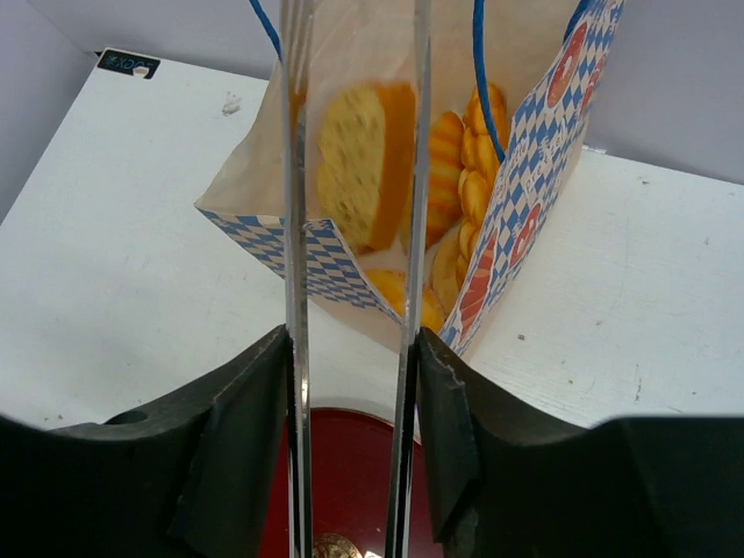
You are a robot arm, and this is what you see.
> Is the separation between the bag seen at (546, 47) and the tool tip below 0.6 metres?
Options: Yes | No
Yes
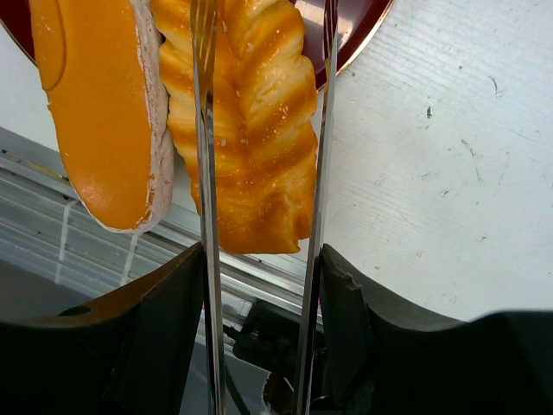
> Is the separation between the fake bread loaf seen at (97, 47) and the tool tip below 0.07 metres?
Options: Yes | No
No
